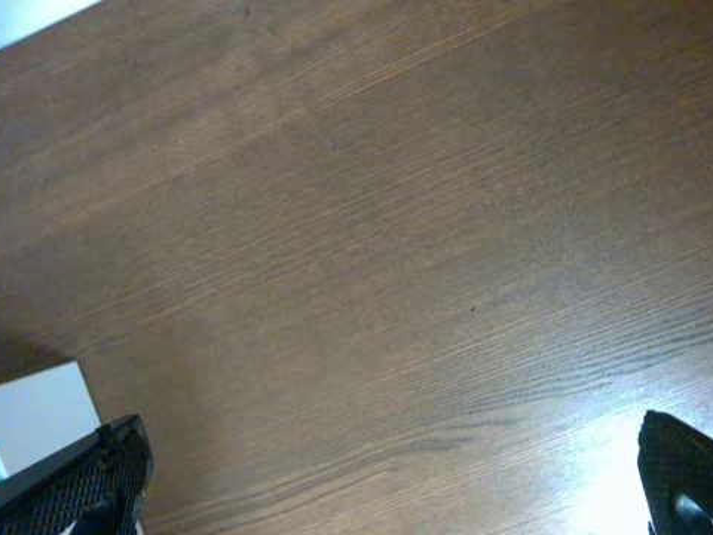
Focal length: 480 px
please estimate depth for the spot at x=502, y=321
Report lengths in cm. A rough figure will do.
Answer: 35 cm
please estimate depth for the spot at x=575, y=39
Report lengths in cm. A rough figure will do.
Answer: 34 cm
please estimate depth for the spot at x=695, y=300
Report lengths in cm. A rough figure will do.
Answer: 34 cm
